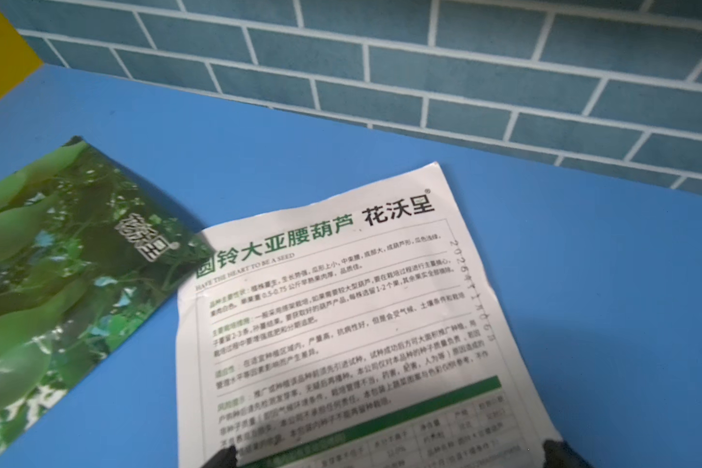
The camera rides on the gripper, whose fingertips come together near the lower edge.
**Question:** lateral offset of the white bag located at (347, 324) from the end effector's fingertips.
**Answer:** left 0.014 meters

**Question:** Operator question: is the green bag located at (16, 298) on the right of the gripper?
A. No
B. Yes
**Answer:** A

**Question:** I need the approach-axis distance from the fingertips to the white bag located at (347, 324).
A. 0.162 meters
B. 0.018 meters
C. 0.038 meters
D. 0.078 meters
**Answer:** C

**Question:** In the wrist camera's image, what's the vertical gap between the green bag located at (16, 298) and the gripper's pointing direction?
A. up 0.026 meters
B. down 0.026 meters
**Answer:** A

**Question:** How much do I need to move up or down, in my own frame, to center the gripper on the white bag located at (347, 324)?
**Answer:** up 0.017 meters

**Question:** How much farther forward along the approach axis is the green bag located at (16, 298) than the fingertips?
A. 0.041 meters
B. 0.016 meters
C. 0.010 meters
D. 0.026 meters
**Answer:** A

